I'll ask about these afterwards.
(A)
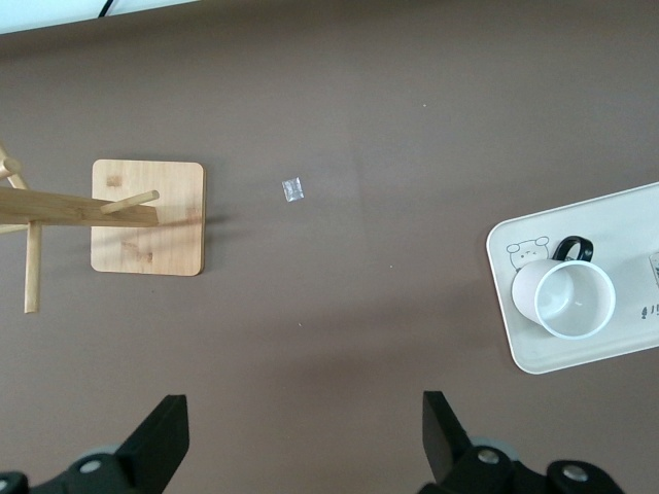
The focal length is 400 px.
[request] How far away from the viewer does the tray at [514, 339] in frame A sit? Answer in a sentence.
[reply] The camera sees the tray at [514, 339] in frame A at a depth of 55.7 cm.
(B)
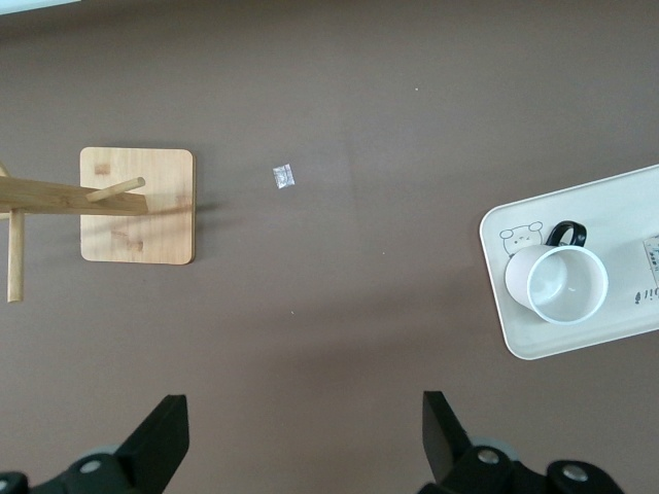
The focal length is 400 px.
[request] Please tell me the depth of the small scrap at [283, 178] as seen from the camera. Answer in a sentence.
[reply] Measured from the camera, the small scrap at [283, 178] is 55.5 cm away.
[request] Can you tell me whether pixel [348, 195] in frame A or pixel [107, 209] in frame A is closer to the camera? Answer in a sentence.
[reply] Between pixel [348, 195] in frame A and pixel [107, 209] in frame A, the one more in the foreground is pixel [107, 209] in frame A.
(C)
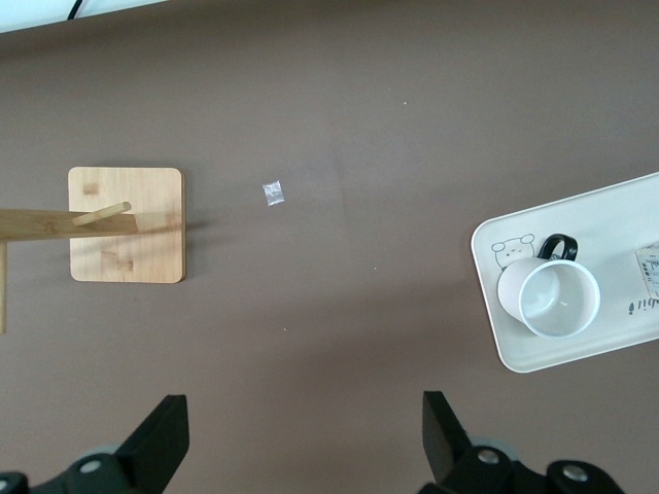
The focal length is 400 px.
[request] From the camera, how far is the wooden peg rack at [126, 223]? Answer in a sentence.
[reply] The camera is separated from the wooden peg rack at [126, 223] by 52.5 cm.
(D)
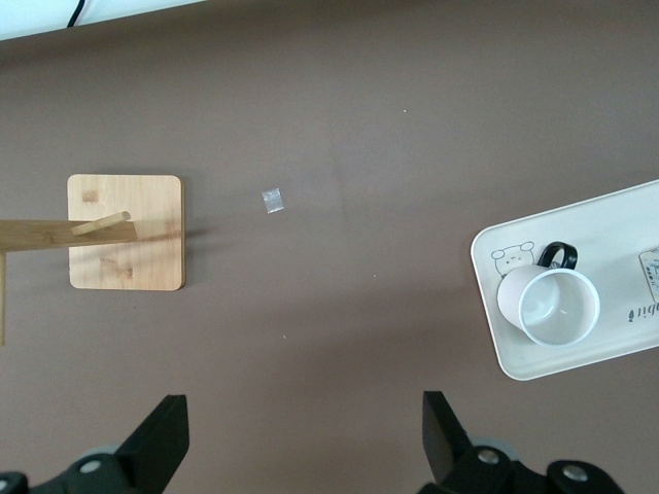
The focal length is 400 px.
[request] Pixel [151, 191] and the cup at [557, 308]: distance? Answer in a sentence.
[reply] The distance separating pixel [151, 191] and the cup at [557, 308] is roughly 58.2 cm.
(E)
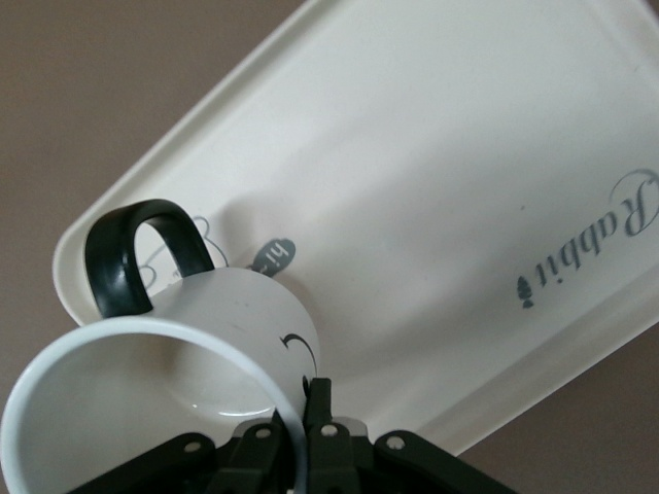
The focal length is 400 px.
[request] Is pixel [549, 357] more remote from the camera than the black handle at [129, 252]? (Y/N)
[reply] Y
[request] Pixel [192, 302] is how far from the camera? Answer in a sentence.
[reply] Along the camera's viewing axis, pixel [192, 302] is 13.4 cm out.
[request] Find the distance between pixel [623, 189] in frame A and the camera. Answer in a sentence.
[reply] The depth of pixel [623, 189] in frame A is 54.5 cm.
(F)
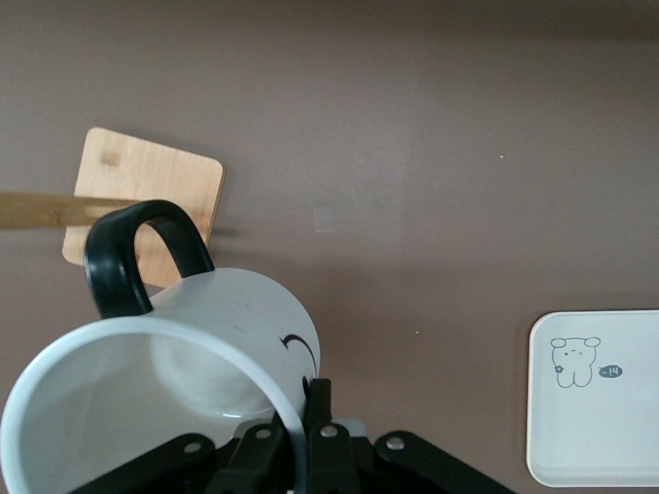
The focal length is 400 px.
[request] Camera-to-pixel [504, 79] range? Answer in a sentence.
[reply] From where the picture was taken, pixel [504, 79] is about 45.0 cm away.
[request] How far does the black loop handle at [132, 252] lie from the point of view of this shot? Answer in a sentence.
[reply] The black loop handle at [132, 252] appears at a camera distance of 12.3 cm.
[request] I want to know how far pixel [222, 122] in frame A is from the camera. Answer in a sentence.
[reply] Pixel [222, 122] in frame A lies at roughly 56.2 cm from the camera.
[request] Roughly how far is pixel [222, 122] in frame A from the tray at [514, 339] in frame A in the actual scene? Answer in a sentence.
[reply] Between pixel [222, 122] in frame A and the tray at [514, 339] in frame A, the distance is 51.1 cm.
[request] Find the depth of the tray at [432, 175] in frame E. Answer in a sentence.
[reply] From the lens, the tray at [432, 175] in frame E is about 20.2 cm away.
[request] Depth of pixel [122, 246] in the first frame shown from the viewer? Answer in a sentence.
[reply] Pixel [122, 246] in the first frame shown sits 56.5 cm from the camera.
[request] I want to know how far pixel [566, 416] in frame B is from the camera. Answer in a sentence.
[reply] The distance between the camera and pixel [566, 416] in frame B comes out to 56.3 cm.
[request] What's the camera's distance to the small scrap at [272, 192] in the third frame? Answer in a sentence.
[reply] The z-distance from the camera to the small scrap at [272, 192] in the third frame is 55.2 cm.
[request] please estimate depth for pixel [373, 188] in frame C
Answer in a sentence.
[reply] The camera depth at pixel [373, 188] in frame C is 54.8 cm.
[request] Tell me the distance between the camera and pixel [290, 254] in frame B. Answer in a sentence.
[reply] The picture puts pixel [290, 254] in frame B at a depth of 56.2 cm.
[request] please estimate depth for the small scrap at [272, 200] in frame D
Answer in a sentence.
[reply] Looking through the camera, the small scrap at [272, 200] in frame D is about 55.2 cm away.
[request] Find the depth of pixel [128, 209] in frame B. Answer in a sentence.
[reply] Seen from the camera, pixel [128, 209] in frame B lies at a depth of 50.4 cm.
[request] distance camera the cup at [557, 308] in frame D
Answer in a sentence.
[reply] The cup at [557, 308] in frame D lies at roughly 54.6 cm from the camera.
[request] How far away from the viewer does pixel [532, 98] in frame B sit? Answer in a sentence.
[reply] Judging by eye, pixel [532, 98] in frame B is 53.6 cm from the camera.
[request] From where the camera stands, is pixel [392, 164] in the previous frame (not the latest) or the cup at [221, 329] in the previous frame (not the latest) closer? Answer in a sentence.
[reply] Of pixel [392, 164] in the previous frame (not the latest) and the cup at [221, 329] in the previous frame (not the latest), the shallower in depth is the cup at [221, 329] in the previous frame (not the latest).
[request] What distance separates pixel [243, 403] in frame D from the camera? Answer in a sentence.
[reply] Pixel [243, 403] in frame D sits 57.0 cm from the camera.
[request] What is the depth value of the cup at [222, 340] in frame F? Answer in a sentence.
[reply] Judging by eye, the cup at [222, 340] in frame F is 11.7 cm from the camera.
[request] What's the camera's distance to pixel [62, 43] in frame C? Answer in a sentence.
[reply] In camera coordinates, pixel [62, 43] in frame C has a depth of 54.9 cm.
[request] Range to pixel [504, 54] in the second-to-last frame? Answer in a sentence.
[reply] Relative to the camera, pixel [504, 54] in the second-to-last frame sits at a depth of 19.1 cm.
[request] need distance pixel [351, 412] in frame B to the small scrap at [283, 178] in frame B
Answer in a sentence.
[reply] From pixel [351, 412] in frame B to the small scrap at [283, 178] in frame B it is 34.7 cm.
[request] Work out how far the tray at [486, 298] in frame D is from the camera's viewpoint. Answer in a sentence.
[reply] The z-distance from the camera to the tray at [486, 298] in frame D is 54.9 cm.
